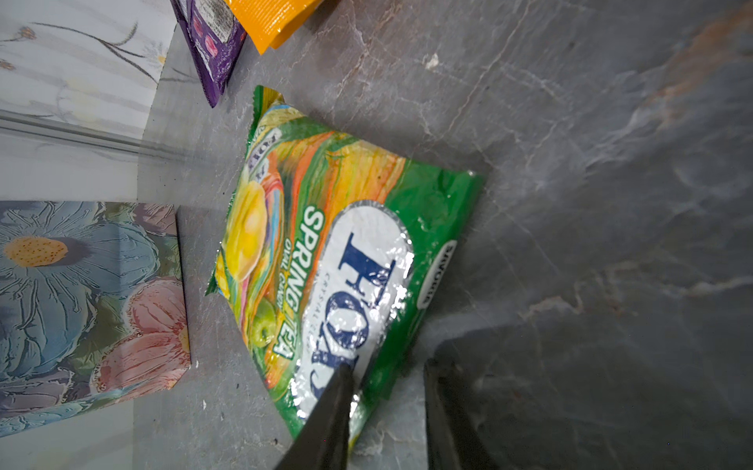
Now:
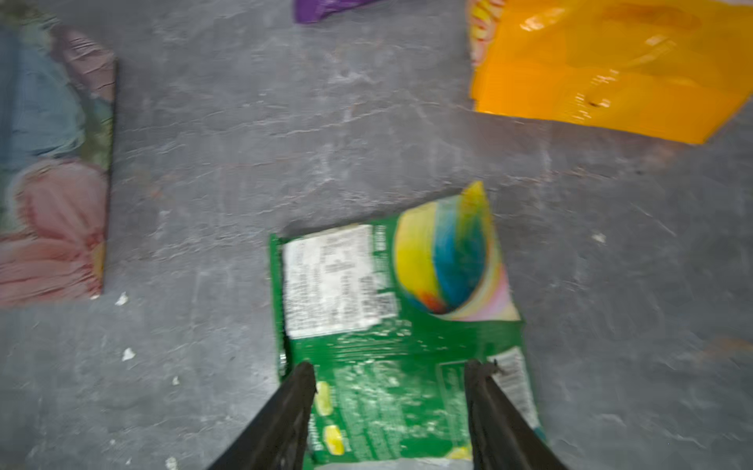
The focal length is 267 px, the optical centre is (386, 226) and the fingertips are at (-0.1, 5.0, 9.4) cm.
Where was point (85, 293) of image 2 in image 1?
[179, 365]
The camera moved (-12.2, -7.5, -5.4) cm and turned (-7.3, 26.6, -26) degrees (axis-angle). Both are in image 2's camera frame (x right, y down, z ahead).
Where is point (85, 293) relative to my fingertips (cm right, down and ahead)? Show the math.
Same point in image 1: (179, 365)
Lens distortion: small
Corrected for the turn = (179, 365) rotated by (7.3, -26.6, 26) degrees = (-233, 197)
Parallax in x = -233 - 85 = -318 px
Pixels from centre = -233 - 386 = -619 px
Depth = (focal length · move right - pixels from centre · move ahead) / parallax = (267 · (-12.2) - (-619) · (-5.4)) / (-318) = (-3257.4 - 3342.6) / (-318) = -6600 / (-318) = 20.8 cm
Right of the camera ≈ -23.6 cm
Down from the camera ≈ 4.9 cm
From the fingertips = (right, down, depth) - fingertips = (-23.6, 4.9, 20.8) - (-0.1, 5.0, 9.4) = (-23.5, -0.1, 11.4) cm
Between the fingers? no
